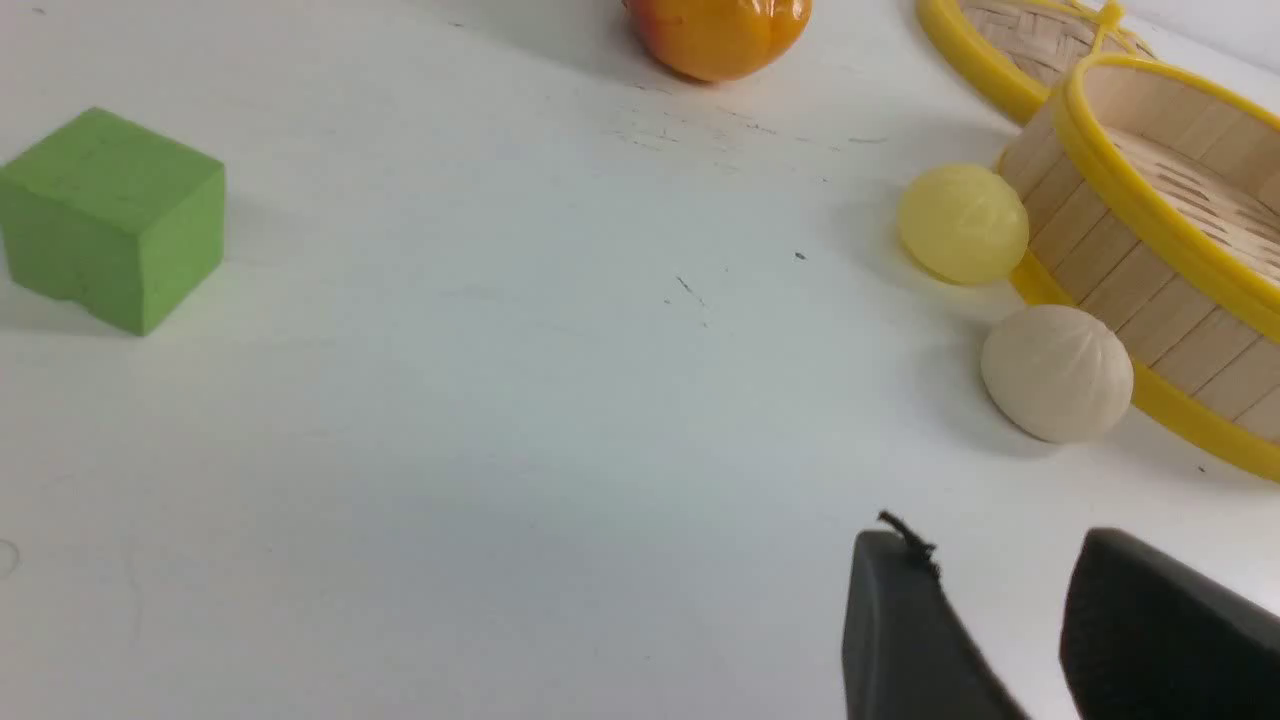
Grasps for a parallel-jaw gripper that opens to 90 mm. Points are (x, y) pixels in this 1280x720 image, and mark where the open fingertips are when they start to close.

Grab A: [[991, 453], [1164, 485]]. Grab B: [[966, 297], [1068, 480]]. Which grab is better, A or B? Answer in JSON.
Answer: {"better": "B", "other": "misses"}

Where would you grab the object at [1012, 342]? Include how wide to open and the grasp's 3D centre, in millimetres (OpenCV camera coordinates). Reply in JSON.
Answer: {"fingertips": [[936, 359], [1138, 428]], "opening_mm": 86, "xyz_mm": [143, 8, 329]}

